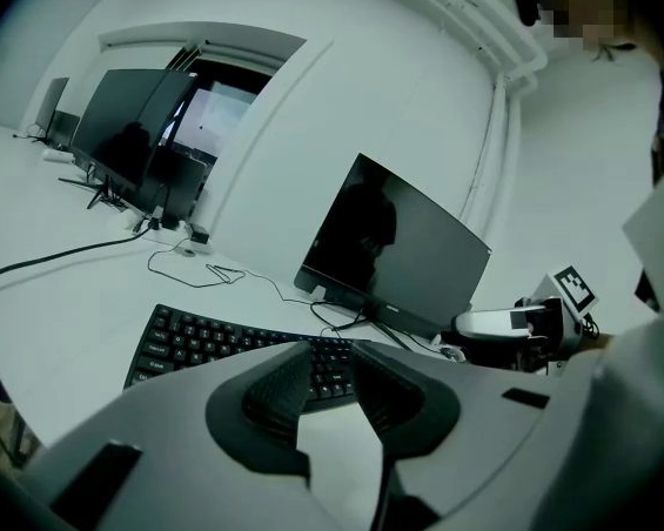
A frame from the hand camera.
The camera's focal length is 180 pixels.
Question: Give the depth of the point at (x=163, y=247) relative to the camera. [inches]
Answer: 14.7 in

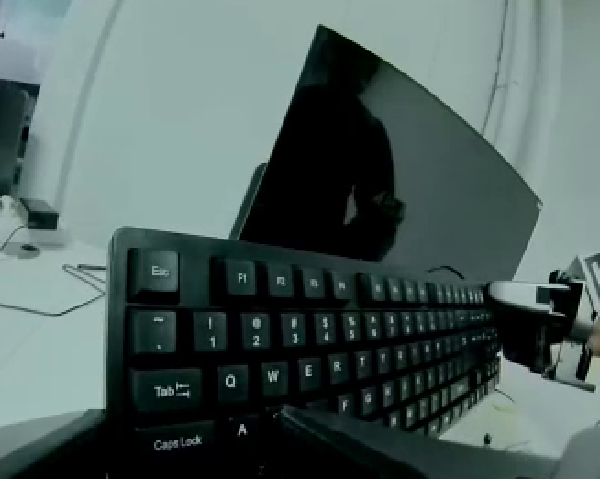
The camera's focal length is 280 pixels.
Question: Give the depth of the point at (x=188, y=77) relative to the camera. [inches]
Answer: 20.0 in

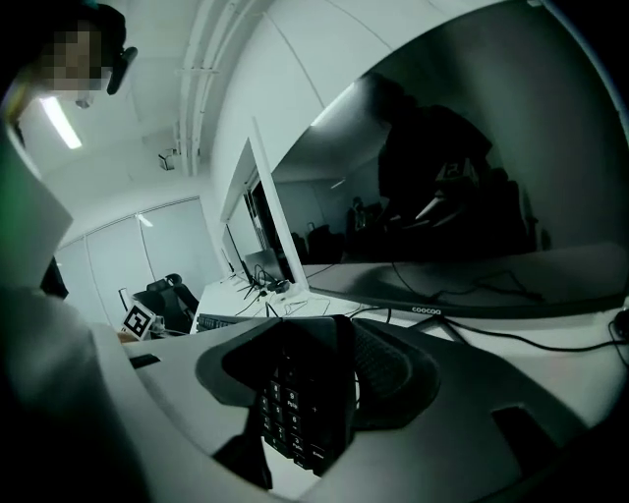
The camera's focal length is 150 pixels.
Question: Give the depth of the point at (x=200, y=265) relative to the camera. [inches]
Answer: 92.2 in

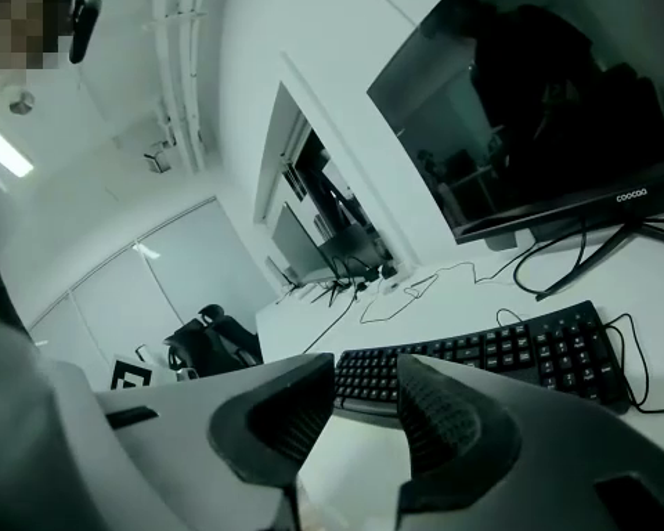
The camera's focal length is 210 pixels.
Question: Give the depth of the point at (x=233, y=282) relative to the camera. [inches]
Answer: 108.1 in

